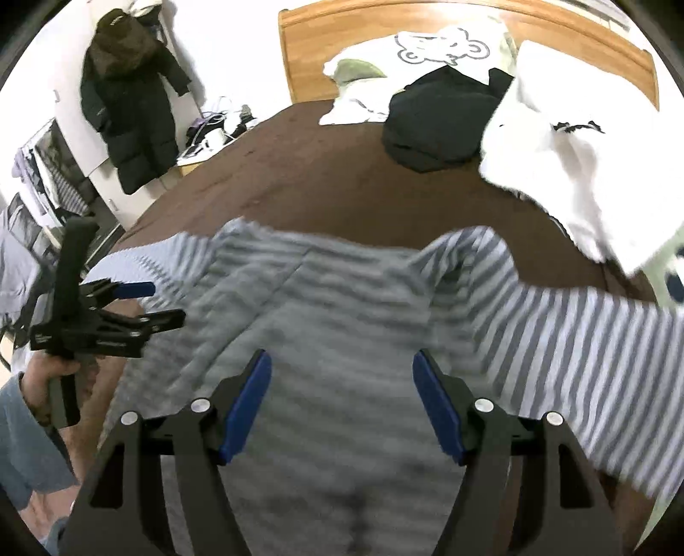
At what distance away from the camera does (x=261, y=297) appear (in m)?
0.280

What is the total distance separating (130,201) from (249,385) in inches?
67.60

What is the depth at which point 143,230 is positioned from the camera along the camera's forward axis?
48.6 cm

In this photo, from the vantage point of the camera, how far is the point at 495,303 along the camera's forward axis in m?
0.210

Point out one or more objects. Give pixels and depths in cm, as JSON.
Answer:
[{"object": "striped shirt", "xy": [342, 308], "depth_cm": 25.3}, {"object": "brown bed", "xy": [324, 171], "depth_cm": 46.2}, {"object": "black garment", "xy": [440, 124], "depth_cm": 39.9}]

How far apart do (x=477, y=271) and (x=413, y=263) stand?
6.5 cm

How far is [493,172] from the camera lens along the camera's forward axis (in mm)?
325

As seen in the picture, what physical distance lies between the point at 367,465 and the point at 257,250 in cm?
26.0

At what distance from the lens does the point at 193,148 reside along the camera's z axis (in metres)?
1.188

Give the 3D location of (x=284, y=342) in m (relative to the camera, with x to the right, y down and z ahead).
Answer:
(-0.052, 0.052, 0.237)

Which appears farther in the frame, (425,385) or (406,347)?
(406,347)

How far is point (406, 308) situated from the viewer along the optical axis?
237mm

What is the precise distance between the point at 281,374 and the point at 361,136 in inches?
21.79

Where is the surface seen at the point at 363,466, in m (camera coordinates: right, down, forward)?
(0.017, 0.130, 0.158)

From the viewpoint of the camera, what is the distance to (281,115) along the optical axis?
805 mm

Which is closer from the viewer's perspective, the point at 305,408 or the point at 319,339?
the point at 305,408

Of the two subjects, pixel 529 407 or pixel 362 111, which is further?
pixel 362 111

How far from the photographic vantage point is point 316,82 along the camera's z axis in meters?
0.804
